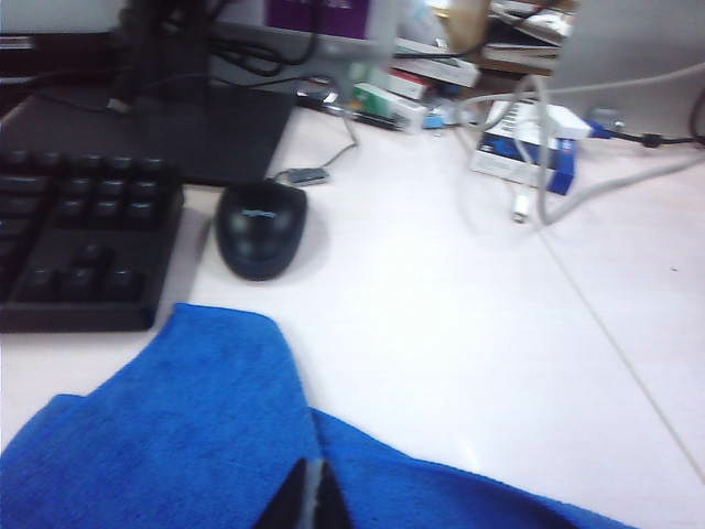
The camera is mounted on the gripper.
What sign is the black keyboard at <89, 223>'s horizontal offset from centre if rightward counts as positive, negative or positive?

Negative

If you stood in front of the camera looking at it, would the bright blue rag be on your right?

Yes

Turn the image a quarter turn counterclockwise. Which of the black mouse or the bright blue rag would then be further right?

The bright blue rag

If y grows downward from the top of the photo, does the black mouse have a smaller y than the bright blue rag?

Yes

